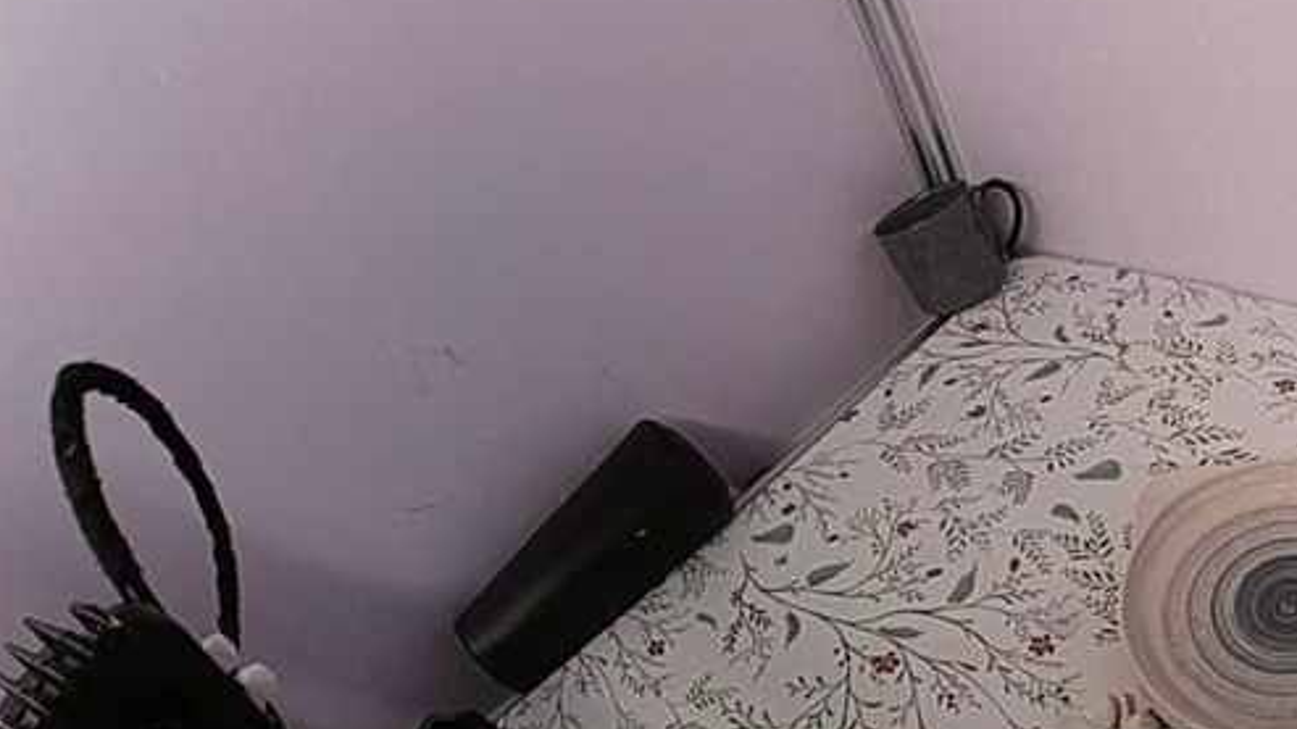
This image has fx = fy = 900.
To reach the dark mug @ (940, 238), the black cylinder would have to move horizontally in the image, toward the right.
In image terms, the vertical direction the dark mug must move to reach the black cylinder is down.
